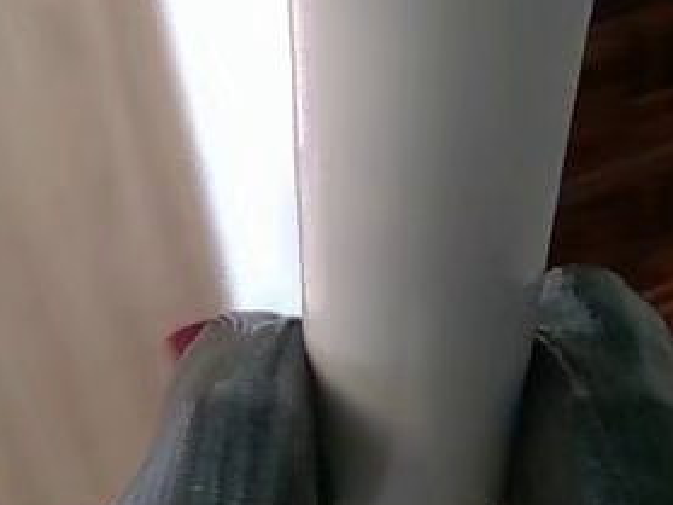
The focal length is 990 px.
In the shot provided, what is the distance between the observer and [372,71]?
6.8 centimetres

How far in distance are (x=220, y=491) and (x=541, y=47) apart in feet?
0.123

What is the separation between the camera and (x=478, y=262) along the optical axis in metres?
0.075

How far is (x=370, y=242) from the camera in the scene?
2.94 inches

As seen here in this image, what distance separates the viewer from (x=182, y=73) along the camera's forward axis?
1.242m

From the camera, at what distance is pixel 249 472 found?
0.070 meters

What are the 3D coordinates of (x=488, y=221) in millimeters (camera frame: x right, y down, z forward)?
(11, -2, 73)

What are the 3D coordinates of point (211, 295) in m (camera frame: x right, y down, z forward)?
(-0.175, 0.062, 1.372)

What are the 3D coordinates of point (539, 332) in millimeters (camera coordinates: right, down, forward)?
(18, 7, 88)

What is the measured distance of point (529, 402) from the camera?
87 mm

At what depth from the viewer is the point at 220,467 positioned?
7.0 centimetres

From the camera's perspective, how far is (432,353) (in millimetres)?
79

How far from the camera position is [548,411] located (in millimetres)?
82
